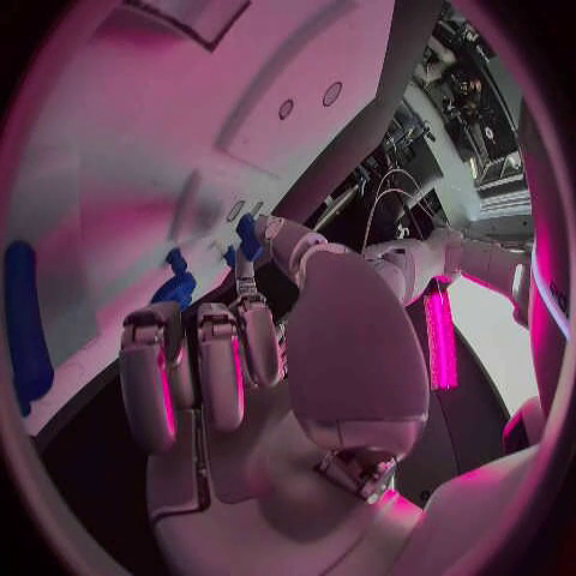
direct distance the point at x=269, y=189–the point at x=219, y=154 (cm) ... 9.4
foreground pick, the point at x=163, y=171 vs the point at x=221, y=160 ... point at x=163, y=171
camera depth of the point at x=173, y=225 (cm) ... 9.8
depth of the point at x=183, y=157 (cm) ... 6.6
